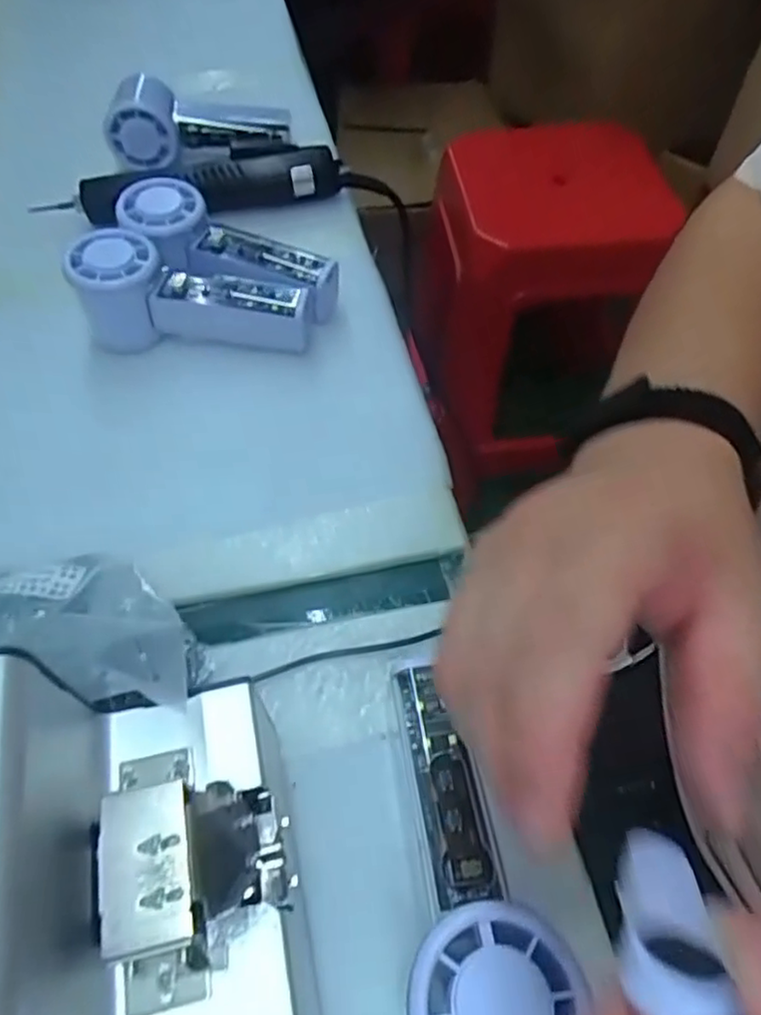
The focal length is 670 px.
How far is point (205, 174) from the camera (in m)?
0.521
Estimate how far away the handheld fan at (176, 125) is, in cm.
57.9
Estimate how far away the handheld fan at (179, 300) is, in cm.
44.6
